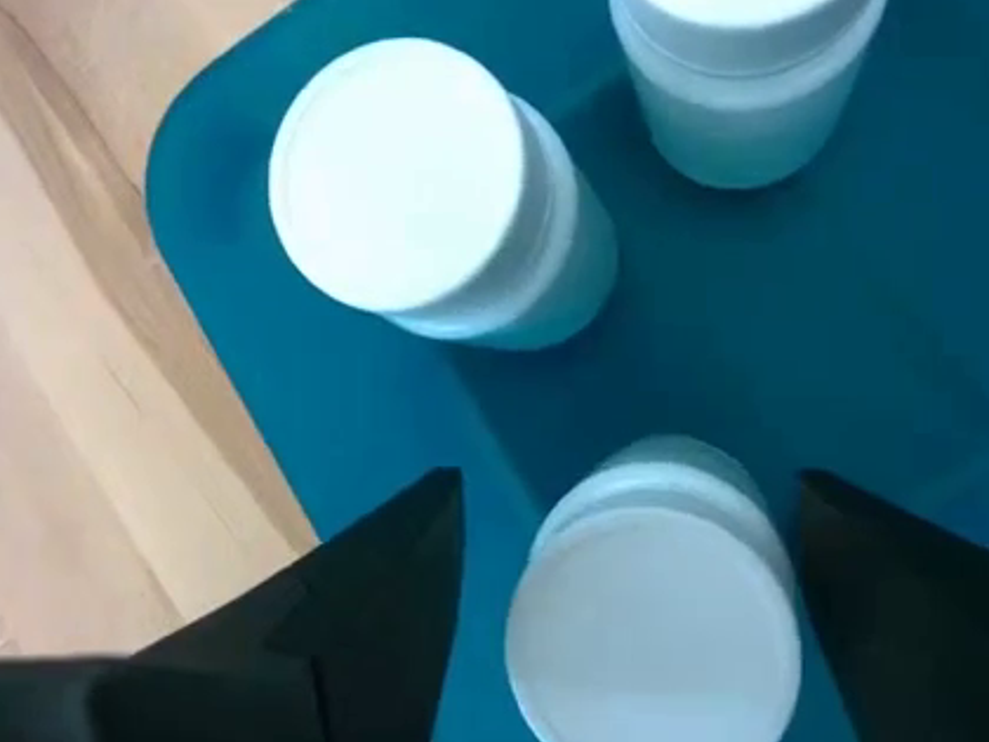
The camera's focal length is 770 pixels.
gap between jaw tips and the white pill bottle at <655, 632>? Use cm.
2.5
